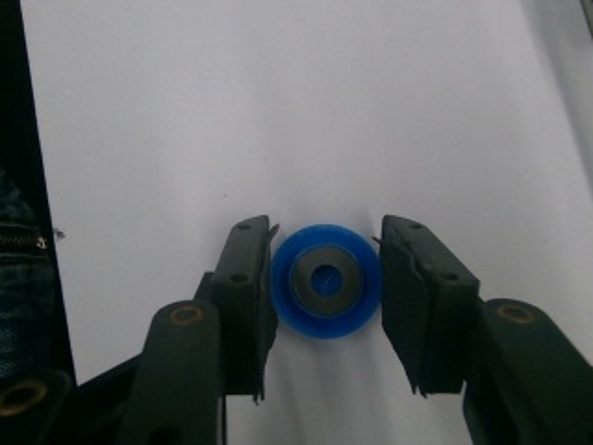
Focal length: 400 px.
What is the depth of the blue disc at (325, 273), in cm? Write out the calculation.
Actual size ~ 2.6 cm
Edge pixels: (323, 224), (329, 335)
Size in pixels = sqrt((329 - 323)**2 + (335 - 224)**2) = 111 px
Depth = focal length * actual size / size in pixels = 400 * 2.6 / 111 = 9.4 cm
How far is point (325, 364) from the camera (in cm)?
10.9
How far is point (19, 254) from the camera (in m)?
0.165
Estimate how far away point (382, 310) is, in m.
0.092
